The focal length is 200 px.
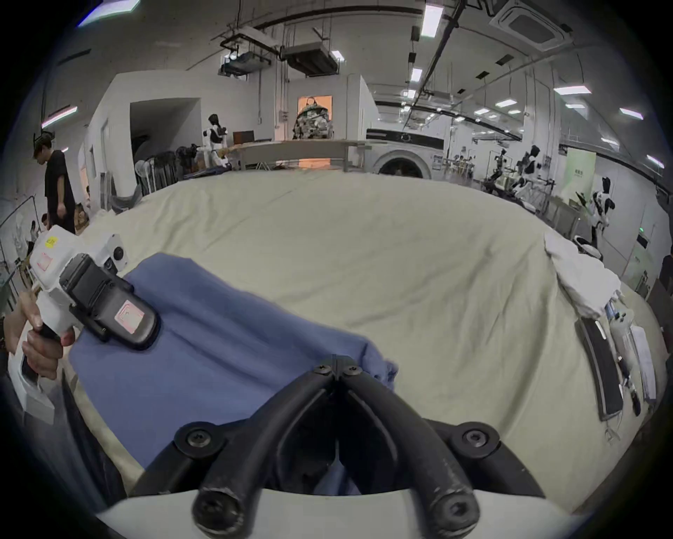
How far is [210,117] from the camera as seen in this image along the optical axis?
8.330 ft

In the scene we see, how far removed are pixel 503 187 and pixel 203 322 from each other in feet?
23.525

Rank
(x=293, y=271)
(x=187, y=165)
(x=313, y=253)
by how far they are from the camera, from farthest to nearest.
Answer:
(x=187, y=165)
(x=313, y=253)
(x=293, y=271)

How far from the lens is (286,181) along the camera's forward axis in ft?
2.132

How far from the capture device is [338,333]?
7.19 inches

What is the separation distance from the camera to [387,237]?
1.003 ft

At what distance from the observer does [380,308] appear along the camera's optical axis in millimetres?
190

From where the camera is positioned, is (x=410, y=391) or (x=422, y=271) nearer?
(x=410, y=391)

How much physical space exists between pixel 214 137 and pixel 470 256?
4.311m

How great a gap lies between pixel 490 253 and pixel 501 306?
13.4 cm

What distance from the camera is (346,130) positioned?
16.969 ft

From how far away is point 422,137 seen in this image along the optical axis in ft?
3.708

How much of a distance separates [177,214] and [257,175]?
1.640 feet

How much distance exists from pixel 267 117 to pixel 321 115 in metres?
5.422

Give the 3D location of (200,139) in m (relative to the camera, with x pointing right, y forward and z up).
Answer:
(-3.310, 3.433, 3.161)

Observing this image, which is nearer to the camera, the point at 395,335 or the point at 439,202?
the point at 395,335

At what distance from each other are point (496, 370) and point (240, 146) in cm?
133.6

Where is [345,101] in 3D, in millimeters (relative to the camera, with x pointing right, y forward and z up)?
(262, 4625, 5067)

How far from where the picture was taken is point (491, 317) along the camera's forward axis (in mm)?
170

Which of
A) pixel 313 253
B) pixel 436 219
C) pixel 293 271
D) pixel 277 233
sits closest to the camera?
pixel 293 271

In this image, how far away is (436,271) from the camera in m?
0.237

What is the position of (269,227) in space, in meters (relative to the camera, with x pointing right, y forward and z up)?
(-0.117, 0.330, 0.073)

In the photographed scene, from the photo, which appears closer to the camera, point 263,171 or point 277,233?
point 277,233
